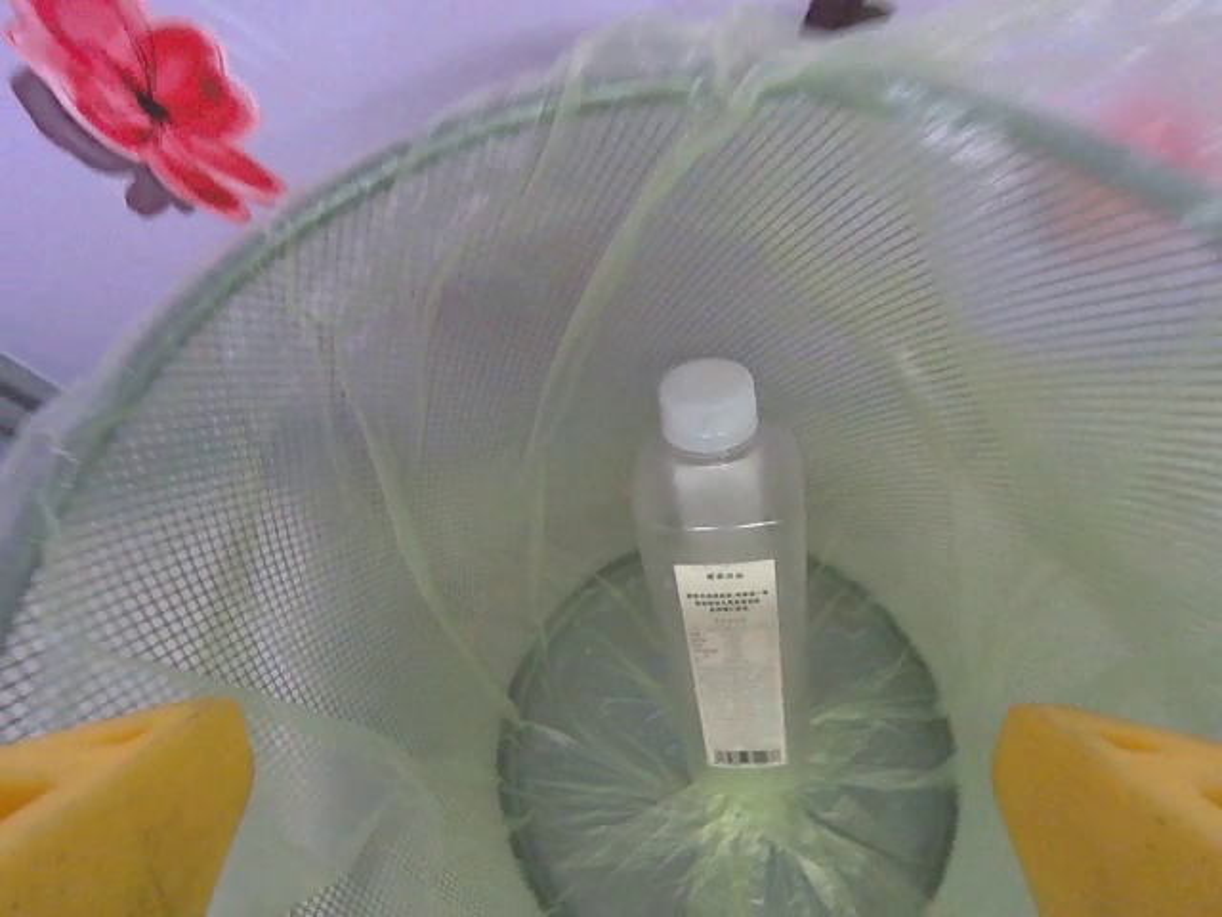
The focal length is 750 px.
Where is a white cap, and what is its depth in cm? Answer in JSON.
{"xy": [707, 396], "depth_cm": 25.2}
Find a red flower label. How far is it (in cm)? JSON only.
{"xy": [146, 85], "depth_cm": 27.7}
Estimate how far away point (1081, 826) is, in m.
0.08
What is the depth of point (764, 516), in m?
0.26
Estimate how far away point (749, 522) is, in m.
0.25
